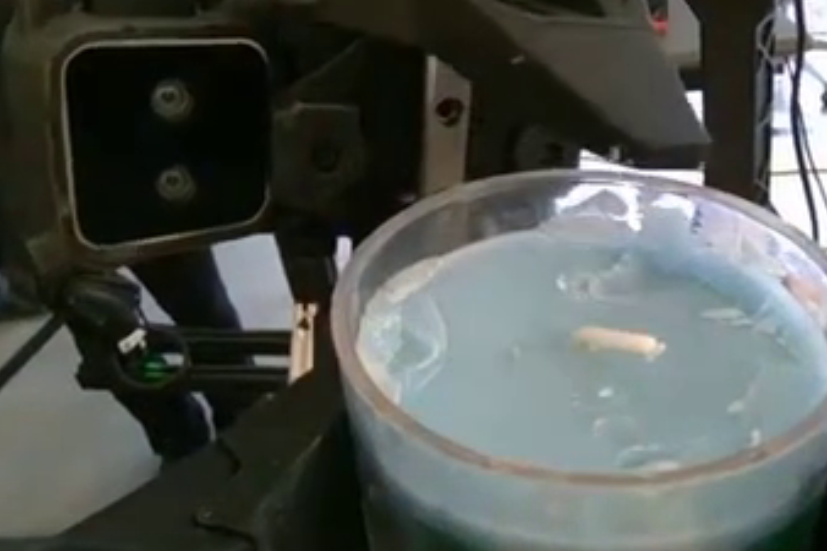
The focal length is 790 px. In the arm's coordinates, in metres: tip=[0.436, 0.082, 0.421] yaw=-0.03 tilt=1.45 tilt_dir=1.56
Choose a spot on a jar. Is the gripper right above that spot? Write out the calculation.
Jar: pixel (603, 378)
Where the gripper would land: (583, 365)
Error right in the image: about 0.002 m
Error up in the image: about -0.026 m
Image right, in the arm's axes = (cos(yaw), sin(yaw)) = (cos(-0.03), sin(-0.03)) = (1.000, -0.030)
Image up, in the arm's axes = (-sin(yaw), cos(yaw)) = (0.030, 1.000)
Move = error right * image right + error up * image up = 0.002 * (1.000, -0.030) + (-0.026) * (0.030, 1.000) = (0.001, -0.026) m
Target = tip + move = (0.436, 0.082) + (0.001, -0.026) = (0.437, 0.056) m
Length of the move = sqrt(0.001^2 + (-0.026)^2) = 0.026 m
Lined up (within 0.02 m)? 0.026 >= 0.02, so no
